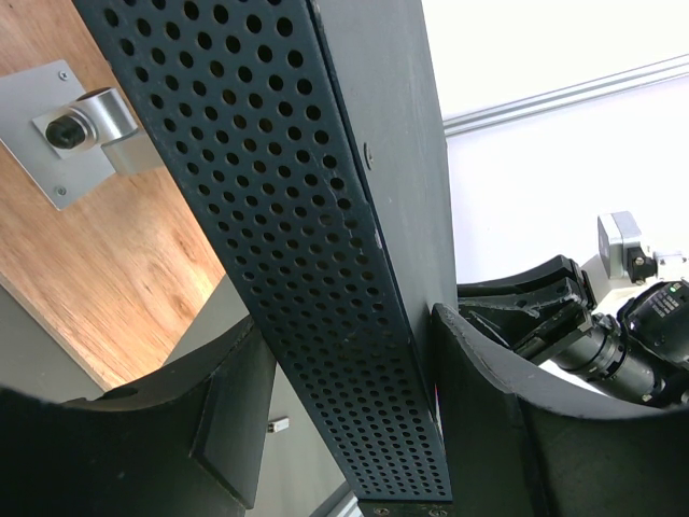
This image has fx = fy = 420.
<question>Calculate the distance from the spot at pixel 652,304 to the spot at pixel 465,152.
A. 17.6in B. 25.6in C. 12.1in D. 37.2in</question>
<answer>B</answer>
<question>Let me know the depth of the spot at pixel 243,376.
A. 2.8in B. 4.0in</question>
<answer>B</answer>
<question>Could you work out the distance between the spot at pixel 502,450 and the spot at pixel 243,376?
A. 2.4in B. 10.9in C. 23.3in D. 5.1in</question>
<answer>A</answer>
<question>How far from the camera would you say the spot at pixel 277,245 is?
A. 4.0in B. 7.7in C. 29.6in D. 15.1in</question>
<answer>A</answer>
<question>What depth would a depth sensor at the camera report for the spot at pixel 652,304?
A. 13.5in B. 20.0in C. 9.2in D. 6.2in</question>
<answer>A</answer>
